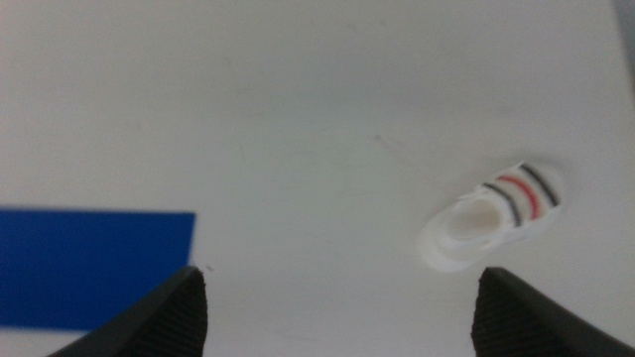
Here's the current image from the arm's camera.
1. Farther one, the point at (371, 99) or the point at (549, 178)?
The point at (371, 99)
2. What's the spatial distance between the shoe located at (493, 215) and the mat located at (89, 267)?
33.8 cm
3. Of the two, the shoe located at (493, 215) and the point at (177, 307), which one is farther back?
The shoe located at (493, 215)
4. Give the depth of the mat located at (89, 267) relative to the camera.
39.1 cm
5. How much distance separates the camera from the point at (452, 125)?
41.4 cm
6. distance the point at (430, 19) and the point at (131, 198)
34.2 cm
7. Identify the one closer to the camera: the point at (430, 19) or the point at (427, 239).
The point at (427, 239)
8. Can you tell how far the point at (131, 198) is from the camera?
41.4 cm
